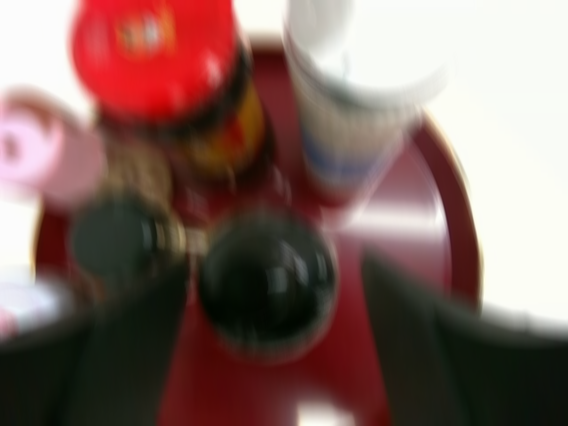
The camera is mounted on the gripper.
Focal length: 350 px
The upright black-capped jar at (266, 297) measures 2.0 inches across.
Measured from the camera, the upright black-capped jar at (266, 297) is 4.1 inches away.
